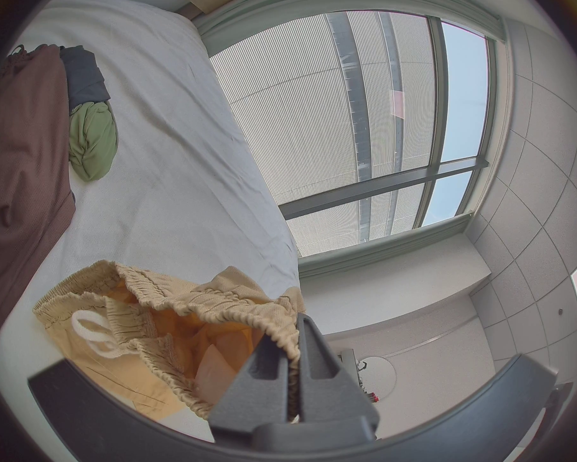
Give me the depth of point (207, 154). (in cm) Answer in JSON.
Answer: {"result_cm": 49.5}
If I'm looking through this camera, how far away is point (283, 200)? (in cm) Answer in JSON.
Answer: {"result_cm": 156.7}
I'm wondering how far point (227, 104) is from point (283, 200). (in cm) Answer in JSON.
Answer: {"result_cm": 96.0}
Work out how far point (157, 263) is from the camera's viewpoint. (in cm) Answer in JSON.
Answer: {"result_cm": 25.7}
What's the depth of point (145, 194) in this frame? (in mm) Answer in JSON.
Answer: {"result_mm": 257}
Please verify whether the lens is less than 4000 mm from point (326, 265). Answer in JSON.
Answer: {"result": true}
